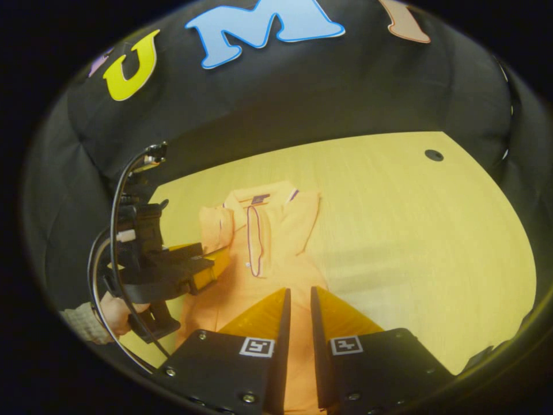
At what distance from the camera does the surface at (429, 240) appear in cm? That's 21.4 cm.
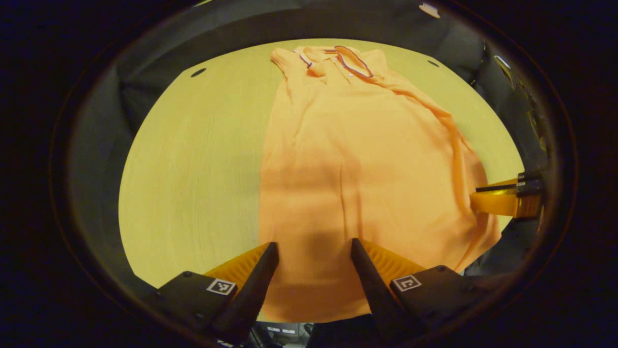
At what distance from the camera does the surface at (322, 267) appear in cm? That's 13.0 cm.
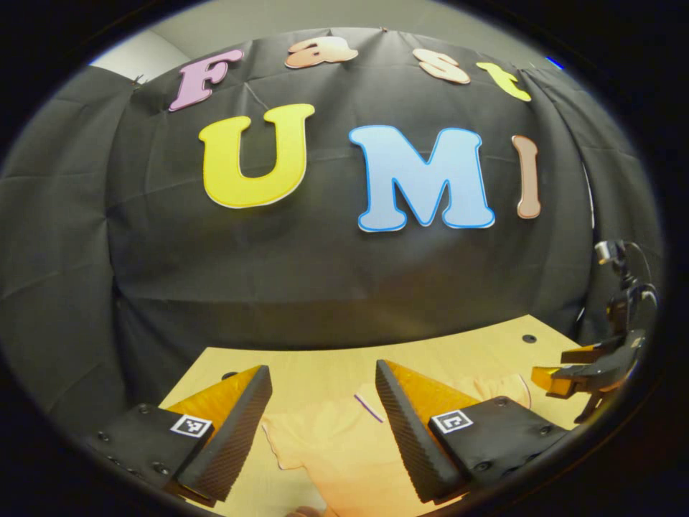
At what distance from the camera does the surface at (395, 367) appear in cm? That's 13.4 cm.
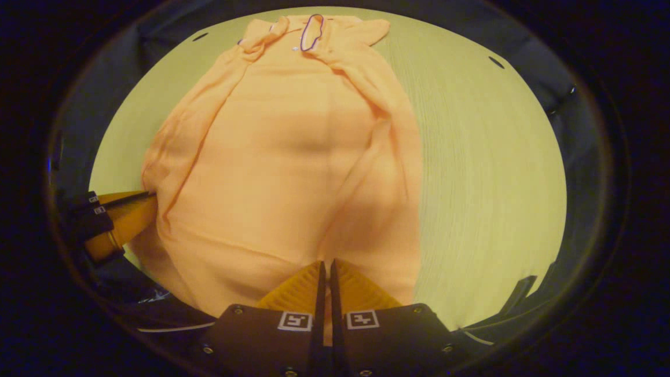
At what distance from the camera does the surface at (209, 271) appear in cm? That's 13.2 cm.
